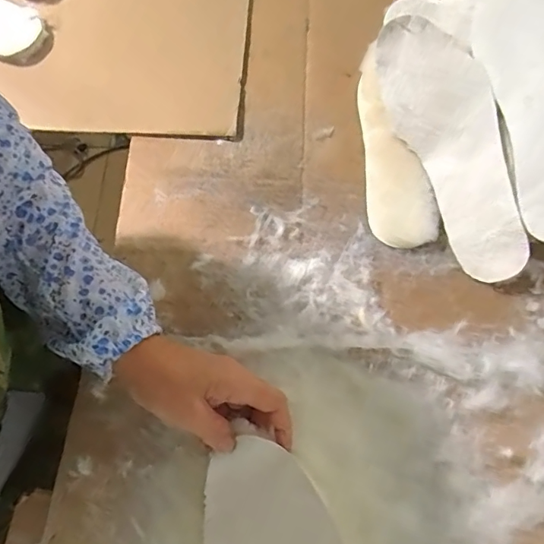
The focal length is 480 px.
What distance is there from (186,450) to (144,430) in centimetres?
4.0

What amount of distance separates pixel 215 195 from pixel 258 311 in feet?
0.434

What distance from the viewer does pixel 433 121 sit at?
1.582ft

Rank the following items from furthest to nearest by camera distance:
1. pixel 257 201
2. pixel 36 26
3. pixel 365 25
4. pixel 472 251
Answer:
1. pixel 365 25
2. pixel 36 26
3. pixel 257 201
4. pixel 472 251

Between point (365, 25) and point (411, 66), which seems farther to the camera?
point (365, 25)

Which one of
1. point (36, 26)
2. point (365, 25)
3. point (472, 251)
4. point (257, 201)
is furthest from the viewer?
point (365, 25)

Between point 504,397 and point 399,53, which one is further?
point 399,53

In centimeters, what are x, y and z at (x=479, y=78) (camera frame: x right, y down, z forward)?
(20.4, -19.0, 47.0)

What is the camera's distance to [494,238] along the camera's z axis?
44.7cm

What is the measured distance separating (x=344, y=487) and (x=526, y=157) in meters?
0.334

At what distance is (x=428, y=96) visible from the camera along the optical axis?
48.5cm

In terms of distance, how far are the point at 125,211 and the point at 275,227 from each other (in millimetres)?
156

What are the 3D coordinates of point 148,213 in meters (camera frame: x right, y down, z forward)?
(-0.127, -0.061, 0.501)

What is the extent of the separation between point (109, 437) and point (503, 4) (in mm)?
558

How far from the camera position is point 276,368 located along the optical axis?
0.413 metres

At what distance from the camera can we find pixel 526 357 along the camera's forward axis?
373mm

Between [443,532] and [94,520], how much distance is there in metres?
0.267

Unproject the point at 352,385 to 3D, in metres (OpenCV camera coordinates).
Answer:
(0.067, 0.094, 0.400)

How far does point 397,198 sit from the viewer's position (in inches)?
19.40

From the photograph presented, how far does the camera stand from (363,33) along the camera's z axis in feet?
2.990

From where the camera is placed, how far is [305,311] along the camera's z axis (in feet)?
1.519

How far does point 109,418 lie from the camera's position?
40.4cm
